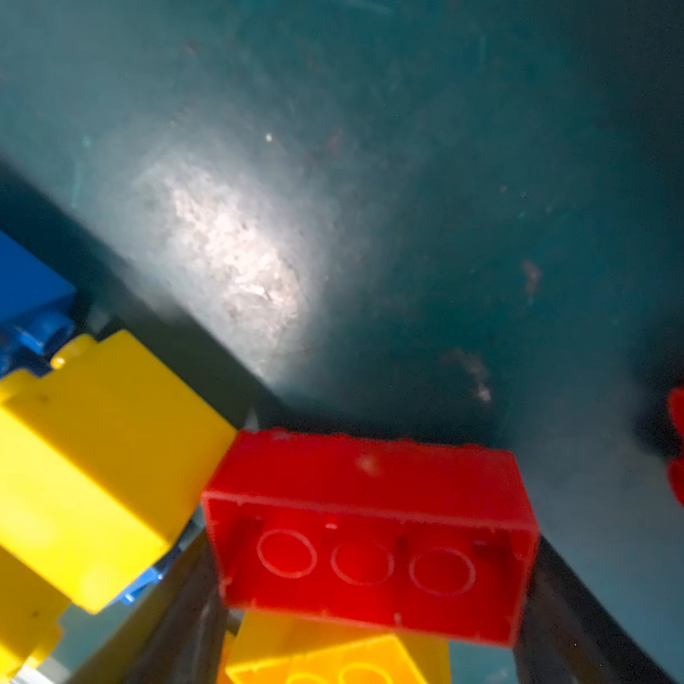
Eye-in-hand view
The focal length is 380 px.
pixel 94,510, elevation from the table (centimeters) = 3.1
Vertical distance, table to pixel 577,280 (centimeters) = 0.0
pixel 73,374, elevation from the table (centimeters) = 1.8
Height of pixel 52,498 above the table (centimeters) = 3.1
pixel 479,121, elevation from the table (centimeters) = 0.0
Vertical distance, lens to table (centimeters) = 8.0
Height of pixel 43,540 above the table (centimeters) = 3.2
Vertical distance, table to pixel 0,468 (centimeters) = 3.1
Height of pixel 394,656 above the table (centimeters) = 2.3
